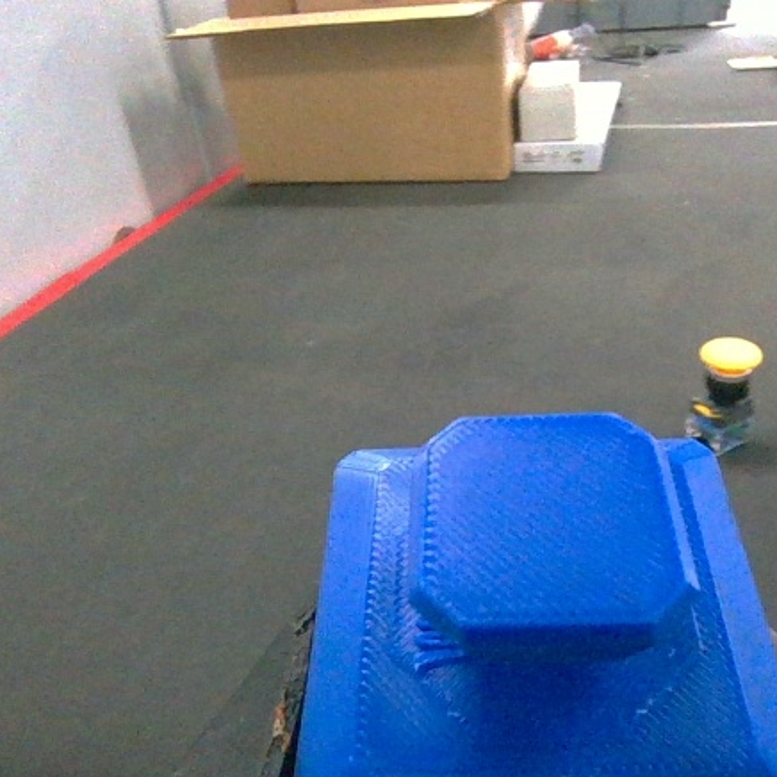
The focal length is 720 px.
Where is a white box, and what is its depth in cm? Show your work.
Position in the image: (547, 93)
Edges: (519, 101), (576, 101)
Size in pixels = 576 - 519 = 57 px
Real size ≈ 8.9 cm
Distance = focal length * real size / size in pixels = 720 * 8.9 / 57 = 112.4 cm
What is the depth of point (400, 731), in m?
0.064
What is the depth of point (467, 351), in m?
0.689
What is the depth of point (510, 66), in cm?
109.3
